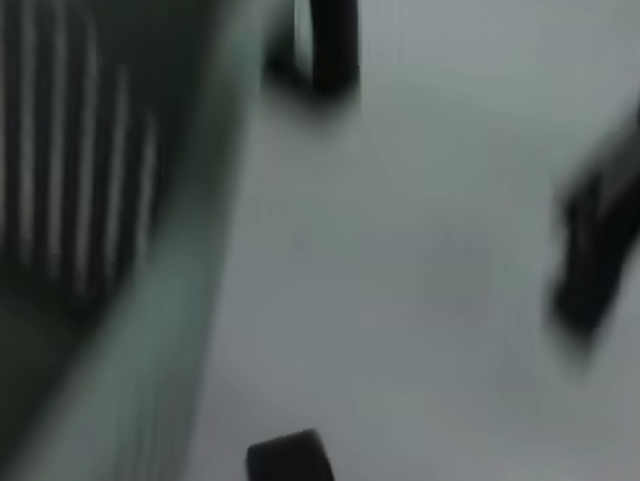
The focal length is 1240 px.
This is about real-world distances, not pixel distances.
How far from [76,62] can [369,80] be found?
0.246m

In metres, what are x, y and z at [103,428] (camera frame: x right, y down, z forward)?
(-0.039, 0.034, 0.228)

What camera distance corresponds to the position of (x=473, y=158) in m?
0.544

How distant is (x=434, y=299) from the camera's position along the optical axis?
483 millimetres

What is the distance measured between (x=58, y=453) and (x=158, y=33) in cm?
13.4

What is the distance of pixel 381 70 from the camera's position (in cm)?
57.4

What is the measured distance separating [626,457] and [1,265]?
0.229 meters

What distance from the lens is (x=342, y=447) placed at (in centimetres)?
43.0

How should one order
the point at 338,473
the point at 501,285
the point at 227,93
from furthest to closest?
the point at 501,285 > the point at 338,473 > the point at 227,93

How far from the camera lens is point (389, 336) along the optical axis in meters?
0.467

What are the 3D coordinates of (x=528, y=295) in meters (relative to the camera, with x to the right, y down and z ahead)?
(0.083, 0.022, 0.493)

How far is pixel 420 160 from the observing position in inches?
21.14

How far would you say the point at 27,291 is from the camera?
433 millimetres

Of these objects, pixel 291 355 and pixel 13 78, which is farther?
pixel 291 355

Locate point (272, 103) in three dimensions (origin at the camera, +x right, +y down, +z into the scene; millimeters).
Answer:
(-20, -58, 526)

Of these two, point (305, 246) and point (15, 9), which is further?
point (305, 246)

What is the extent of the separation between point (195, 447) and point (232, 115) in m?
0.204

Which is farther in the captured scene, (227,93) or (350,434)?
(350,434)

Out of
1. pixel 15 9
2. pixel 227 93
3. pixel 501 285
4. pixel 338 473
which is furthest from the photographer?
pixel 501 285

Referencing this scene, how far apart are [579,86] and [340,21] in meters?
0.182

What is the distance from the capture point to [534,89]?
1.917ft

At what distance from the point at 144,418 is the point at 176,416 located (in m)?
0.044

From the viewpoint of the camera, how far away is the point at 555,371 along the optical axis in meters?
0.469
